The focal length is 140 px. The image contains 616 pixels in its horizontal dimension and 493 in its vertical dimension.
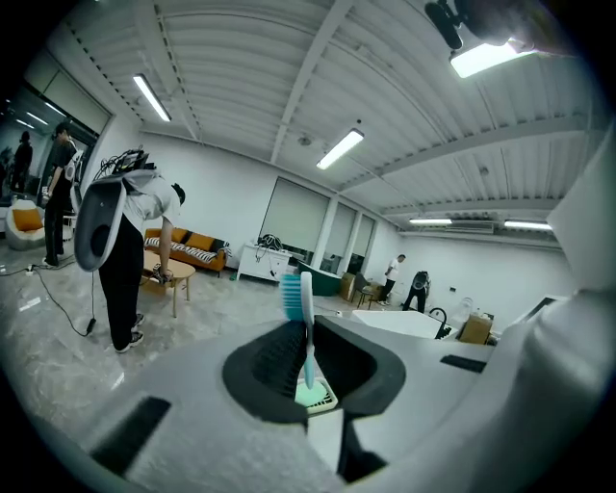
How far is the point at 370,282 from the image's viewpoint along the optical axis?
13.088ft

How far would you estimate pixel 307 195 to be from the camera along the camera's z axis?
379.4 centimetres

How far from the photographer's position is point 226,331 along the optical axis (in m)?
1.25

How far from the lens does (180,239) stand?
2435 mm

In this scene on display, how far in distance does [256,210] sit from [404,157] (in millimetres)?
3189

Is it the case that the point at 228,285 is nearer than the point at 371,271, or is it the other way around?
the point at 228,285

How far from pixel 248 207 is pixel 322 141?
7.094ft

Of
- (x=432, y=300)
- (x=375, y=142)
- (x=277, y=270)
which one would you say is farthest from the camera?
(x=432, y=300)

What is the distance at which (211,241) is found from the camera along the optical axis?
9.068 ft

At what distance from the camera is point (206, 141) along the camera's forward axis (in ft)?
8.14

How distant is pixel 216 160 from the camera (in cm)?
279.5

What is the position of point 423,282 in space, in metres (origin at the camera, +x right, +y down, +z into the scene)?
(2.653, 0.842, 2.809)

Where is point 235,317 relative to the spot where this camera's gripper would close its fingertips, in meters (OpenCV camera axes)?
(-0.885, 0.802, 1.435)

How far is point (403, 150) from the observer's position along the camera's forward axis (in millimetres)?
1764

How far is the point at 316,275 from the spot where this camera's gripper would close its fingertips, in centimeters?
318.0

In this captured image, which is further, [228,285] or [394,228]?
[394,228]

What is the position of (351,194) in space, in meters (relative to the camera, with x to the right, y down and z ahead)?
(1.246, -1.473, 3.948)

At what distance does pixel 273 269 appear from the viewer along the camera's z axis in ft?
9.85

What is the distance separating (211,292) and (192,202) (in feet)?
7.21

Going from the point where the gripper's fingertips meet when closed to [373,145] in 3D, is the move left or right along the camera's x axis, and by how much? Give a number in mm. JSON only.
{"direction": "right", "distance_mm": 1035}

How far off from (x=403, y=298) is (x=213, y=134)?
6992mm

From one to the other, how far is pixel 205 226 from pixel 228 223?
1.762 feet

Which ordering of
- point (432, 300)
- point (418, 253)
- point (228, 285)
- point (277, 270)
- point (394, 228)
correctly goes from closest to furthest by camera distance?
point (228, 285)
point (277, 270)
point (432, 300)
point (418, 253)
point (394, 228)

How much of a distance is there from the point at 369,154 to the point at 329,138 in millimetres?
736

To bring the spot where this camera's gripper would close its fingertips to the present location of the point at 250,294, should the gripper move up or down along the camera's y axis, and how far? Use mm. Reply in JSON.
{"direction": "down", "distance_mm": 764}

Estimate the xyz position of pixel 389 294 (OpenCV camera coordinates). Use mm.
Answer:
(2585, 1531, 4178)

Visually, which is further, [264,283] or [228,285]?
[264,283]
